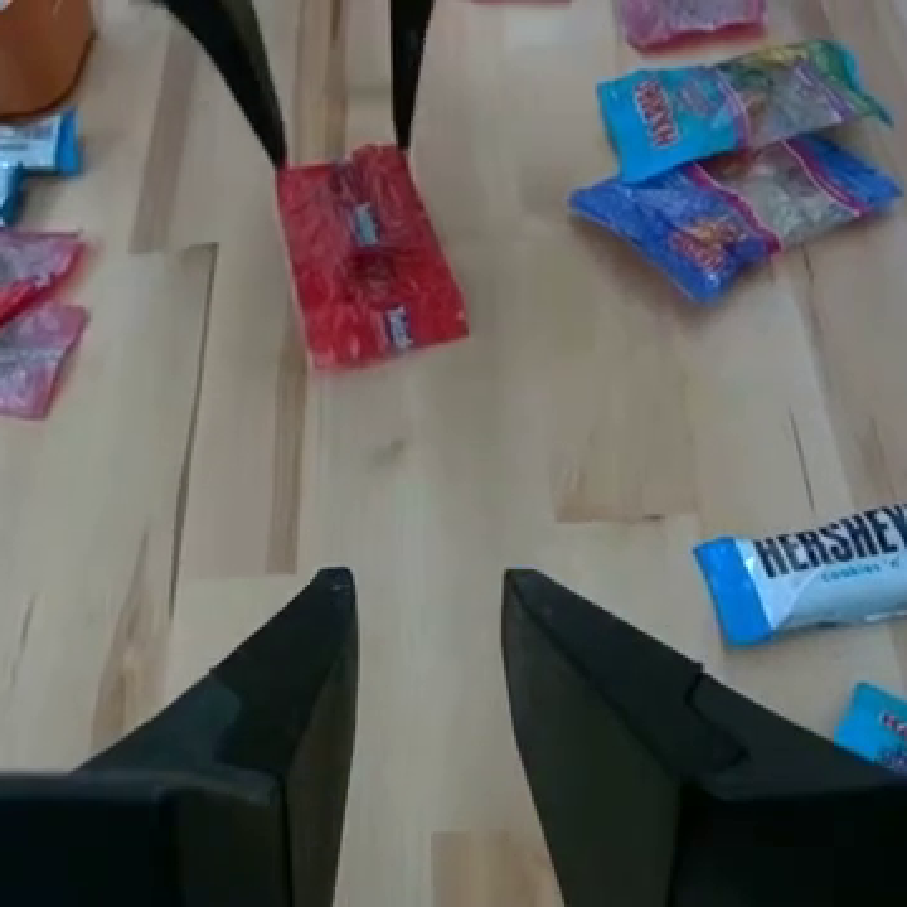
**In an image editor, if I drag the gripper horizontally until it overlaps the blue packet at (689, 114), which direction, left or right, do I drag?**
right

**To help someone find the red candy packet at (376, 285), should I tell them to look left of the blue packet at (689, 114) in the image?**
yes

